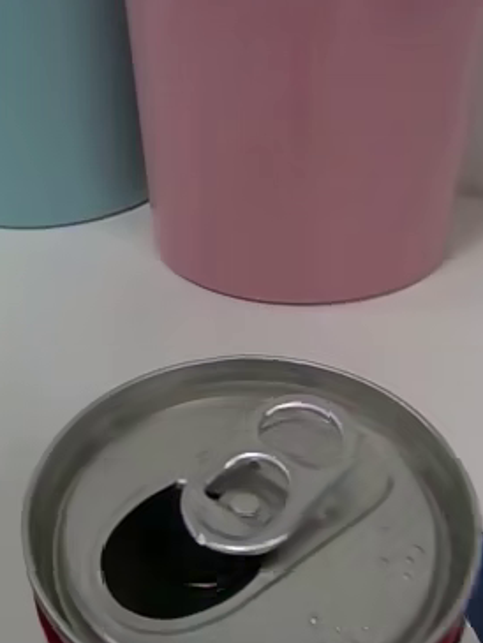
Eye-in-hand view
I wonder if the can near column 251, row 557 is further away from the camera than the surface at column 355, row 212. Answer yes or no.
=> no
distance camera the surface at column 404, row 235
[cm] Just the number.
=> 30.4
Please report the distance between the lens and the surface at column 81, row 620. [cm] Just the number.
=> 7.0
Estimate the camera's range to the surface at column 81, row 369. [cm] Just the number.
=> 27.1
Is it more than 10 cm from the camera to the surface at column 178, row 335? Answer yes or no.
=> yes
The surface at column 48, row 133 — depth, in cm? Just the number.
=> 34.7
